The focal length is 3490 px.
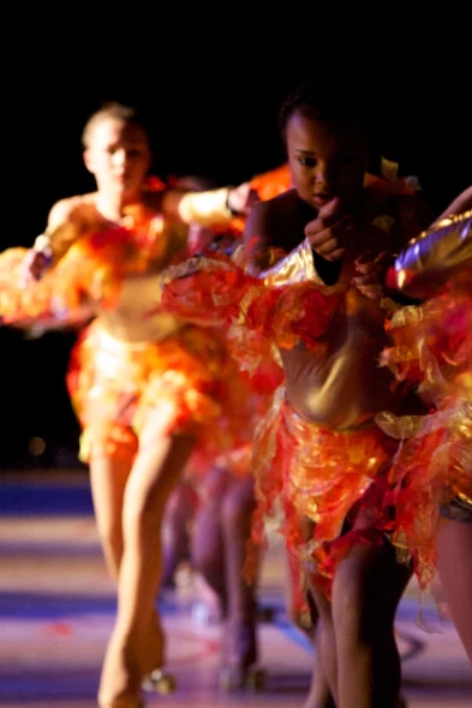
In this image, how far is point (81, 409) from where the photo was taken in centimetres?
1230

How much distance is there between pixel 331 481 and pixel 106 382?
14.6ft

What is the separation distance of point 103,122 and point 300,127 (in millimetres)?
4345

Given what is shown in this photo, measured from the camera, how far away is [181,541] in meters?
20.1

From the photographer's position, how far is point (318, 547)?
795cm

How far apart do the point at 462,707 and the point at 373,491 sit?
507cm

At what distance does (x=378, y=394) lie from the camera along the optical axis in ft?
25.2

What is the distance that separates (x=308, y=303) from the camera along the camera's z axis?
23.7 feet

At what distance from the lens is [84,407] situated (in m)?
12.3

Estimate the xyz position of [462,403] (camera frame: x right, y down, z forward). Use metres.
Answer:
(0.40, 0.09, 6.16)

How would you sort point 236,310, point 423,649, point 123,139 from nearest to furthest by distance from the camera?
point 236,310 → point 123,139 → point 423,649

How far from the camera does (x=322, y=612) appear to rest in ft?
27.2

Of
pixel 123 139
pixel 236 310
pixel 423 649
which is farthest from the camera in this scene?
pixel 423 649

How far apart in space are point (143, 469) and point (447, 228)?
6244 millimetres

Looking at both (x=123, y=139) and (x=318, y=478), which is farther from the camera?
(x=123, y=139)

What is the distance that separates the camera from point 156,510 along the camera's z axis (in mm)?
11909

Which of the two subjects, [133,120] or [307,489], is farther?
[133,120]

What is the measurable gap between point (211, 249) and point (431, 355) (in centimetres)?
123

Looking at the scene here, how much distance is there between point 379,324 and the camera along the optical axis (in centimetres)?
762

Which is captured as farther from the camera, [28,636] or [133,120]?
[28,636]

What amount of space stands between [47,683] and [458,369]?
756 cm

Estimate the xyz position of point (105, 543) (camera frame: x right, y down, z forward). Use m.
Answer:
(-0.46, 0.67, 12.41)

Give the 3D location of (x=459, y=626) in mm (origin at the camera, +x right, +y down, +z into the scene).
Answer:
(387, 471, 6023)
